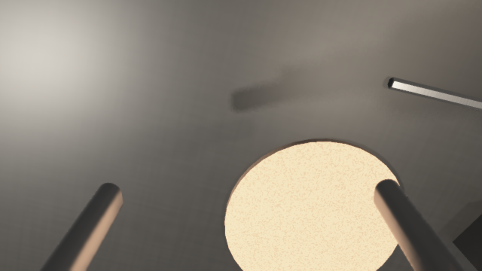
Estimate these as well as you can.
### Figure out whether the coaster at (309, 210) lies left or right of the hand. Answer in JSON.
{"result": "right"}

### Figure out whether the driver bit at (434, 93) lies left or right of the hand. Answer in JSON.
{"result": "right"}

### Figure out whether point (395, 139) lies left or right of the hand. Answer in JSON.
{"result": "right"}

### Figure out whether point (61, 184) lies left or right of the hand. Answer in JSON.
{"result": "left"}

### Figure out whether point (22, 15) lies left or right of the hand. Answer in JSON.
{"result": "left"}

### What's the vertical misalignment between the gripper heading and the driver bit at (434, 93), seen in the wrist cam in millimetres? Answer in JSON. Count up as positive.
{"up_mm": 12}

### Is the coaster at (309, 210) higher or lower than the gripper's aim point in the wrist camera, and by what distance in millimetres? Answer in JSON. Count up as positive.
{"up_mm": -49}

